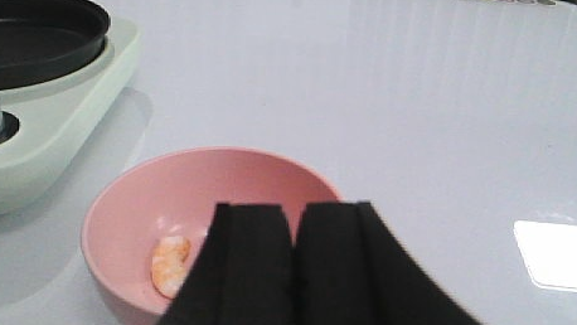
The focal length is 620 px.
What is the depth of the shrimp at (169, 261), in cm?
35.6
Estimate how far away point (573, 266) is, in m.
0.394
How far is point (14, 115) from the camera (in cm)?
40.1
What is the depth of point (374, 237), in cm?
10.0
